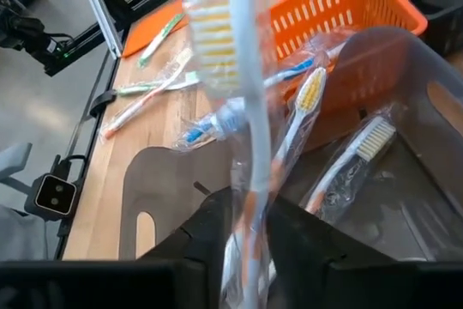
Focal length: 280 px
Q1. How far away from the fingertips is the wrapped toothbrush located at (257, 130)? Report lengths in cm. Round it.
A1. Around 3 cm.

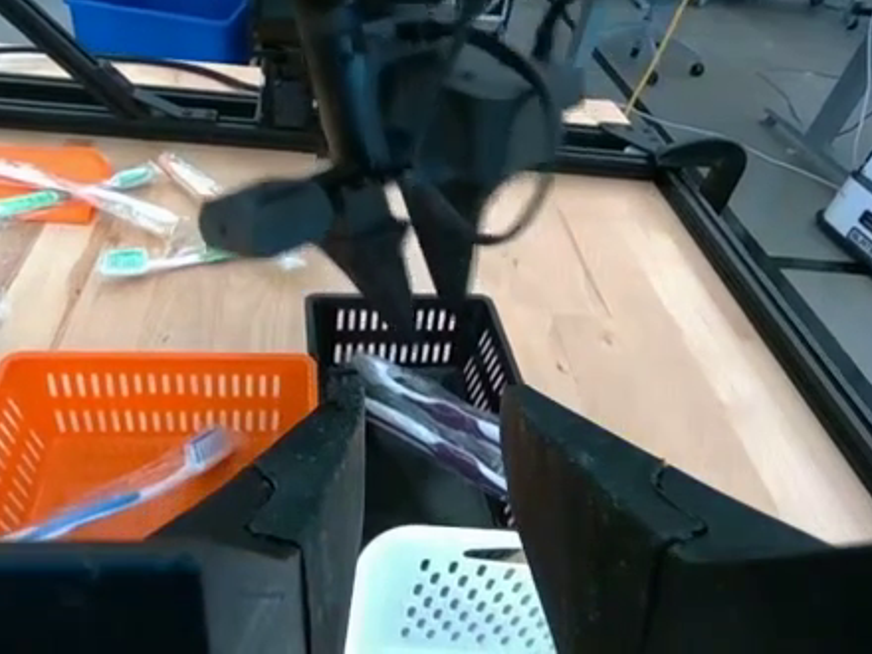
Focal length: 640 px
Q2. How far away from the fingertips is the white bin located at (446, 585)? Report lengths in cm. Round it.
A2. Around 16 cm.

